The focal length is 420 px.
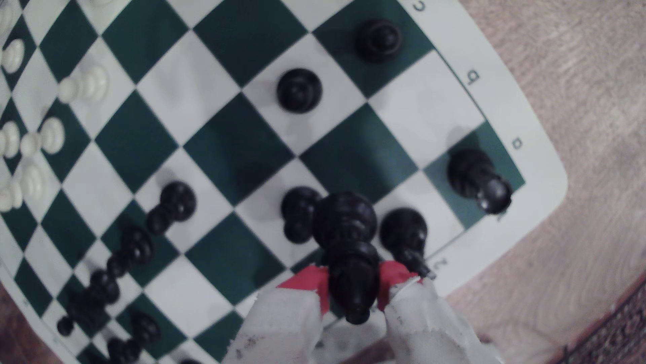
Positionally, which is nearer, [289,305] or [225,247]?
[289,305]

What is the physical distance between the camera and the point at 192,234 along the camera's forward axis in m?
0.182

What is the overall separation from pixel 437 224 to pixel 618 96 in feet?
0.403

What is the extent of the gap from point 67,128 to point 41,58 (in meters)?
0.049

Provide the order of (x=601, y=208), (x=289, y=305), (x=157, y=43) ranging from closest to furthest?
(x=289, y=305)
(x=157, y=43)
(x=601, y=208)

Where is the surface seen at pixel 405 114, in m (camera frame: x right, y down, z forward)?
(0.027, -0.031, 0.168)

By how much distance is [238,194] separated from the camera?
0.581 ft

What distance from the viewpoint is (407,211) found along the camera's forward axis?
0.177 metres

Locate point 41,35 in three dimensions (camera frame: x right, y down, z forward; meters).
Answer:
(-0.165, -0.086, 0.150)

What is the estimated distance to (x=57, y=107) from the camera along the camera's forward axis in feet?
0.536

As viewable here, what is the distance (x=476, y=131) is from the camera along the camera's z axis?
16.9cm

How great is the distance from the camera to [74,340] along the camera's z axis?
0.207 metres

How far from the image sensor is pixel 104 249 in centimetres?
18.5

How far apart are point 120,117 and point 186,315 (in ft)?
0.349

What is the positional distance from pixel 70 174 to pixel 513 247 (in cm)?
23.0

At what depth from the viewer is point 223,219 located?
0.180 metres

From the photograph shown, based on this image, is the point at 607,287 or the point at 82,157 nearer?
the point at 82,157

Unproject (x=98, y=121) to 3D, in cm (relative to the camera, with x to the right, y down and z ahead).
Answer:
(-11.7, -3.4, 16.7)

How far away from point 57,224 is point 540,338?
0.947 ft

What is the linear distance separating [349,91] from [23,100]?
0.610 feet

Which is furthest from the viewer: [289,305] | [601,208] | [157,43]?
[601,208]

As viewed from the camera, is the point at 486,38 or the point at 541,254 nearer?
the point at 486,38

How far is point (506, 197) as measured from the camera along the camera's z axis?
14.1 centimetres
